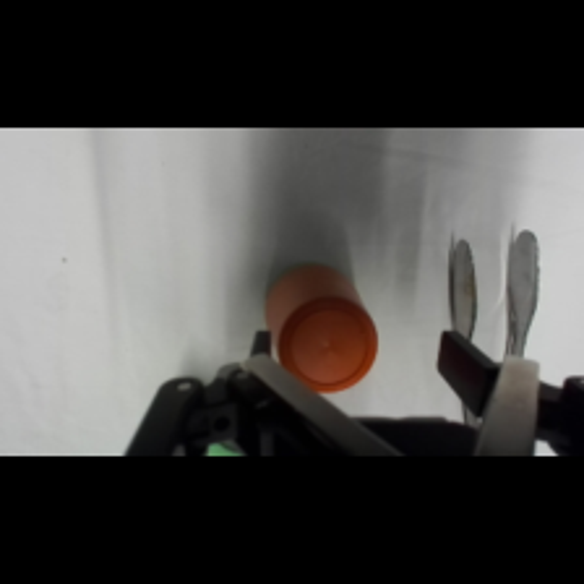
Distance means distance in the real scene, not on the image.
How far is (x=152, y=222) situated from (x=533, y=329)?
35.2cm

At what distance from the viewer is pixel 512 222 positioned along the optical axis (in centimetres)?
27.2

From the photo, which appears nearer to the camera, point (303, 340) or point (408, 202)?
point (303, 340)

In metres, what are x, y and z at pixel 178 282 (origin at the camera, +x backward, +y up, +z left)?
(-0.269, 0.011, 0.098)

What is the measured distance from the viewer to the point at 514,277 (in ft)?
0.91

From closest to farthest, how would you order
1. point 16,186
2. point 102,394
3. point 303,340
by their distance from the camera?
point 303,340
point 16,186
point 102,394

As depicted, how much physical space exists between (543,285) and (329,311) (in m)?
0.22

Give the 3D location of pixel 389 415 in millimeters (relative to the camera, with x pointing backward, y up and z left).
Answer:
(-303, -116, -93)

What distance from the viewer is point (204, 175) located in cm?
25.4

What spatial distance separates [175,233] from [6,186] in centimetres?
13.5

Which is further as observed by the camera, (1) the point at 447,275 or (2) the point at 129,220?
(1) the point at 447,275

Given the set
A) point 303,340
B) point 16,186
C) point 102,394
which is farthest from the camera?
point 102,394

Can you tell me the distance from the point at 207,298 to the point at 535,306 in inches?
10.72

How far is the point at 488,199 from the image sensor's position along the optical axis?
0.27 meters

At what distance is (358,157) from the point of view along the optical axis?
0.842ft

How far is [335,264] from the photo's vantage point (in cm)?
27.1

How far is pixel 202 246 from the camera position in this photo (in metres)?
0.26

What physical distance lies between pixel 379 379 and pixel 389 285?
89 millimetres

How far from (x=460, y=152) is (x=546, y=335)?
0.19m

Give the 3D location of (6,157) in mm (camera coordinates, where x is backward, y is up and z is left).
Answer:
(-245, 108, 223)

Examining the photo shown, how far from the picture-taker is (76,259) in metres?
0.26

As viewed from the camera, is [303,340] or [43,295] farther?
[43,295]

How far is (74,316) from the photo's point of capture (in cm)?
27.1
